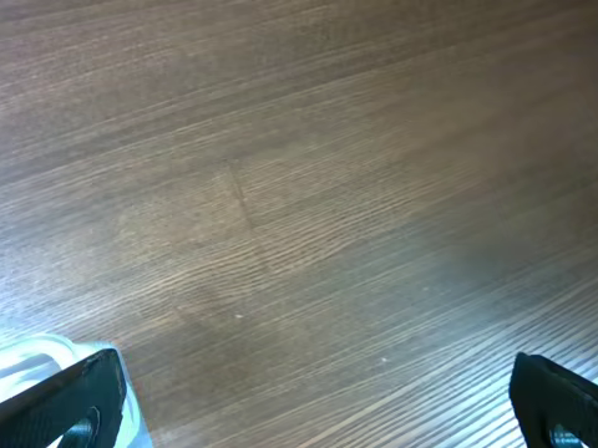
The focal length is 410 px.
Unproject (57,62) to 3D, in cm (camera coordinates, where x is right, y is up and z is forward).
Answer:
(-19.6, 13.2, 34.2)

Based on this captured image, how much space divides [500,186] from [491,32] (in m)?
0.160

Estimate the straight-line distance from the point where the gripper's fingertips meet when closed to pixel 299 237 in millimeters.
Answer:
239

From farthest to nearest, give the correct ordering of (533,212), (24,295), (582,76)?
(582,76) > (533,212) > (24,295)

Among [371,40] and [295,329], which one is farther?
[371,40]

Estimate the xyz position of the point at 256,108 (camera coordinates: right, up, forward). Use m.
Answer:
(-0.036, 0.099, 0.350)

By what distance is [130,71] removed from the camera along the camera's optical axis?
0.347 m

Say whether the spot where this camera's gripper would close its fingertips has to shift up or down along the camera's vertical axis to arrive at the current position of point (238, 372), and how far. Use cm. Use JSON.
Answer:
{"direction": "down", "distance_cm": 7.8}

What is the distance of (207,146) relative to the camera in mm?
340

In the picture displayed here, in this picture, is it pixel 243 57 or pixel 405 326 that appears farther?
pixel 243 57

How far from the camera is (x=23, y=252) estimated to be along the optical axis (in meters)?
0.313

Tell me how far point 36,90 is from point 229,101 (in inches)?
5.97

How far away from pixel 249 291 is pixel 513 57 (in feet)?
1.119

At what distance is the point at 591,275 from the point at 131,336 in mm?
396

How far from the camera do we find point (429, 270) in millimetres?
338

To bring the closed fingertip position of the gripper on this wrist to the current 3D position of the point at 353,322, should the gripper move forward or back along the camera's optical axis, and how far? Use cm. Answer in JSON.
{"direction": "forward", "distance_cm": 22.9}

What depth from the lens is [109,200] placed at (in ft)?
1.066

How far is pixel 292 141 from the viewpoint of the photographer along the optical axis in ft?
1.142

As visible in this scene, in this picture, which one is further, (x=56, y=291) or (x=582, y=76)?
(x=582, y=76)

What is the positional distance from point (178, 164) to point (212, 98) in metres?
0.065

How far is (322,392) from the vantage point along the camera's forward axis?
0.312 m

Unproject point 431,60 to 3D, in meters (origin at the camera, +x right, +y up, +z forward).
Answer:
(0.127, 0.157, 0.377)

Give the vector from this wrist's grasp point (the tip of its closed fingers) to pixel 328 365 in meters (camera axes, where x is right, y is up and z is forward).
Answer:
(0.017, -0.076, 0.222)

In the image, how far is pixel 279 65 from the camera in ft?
1.183

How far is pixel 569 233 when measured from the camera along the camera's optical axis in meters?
0.356

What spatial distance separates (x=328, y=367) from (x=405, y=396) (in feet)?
0.220

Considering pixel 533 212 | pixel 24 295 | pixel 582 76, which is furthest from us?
pixel 582 76
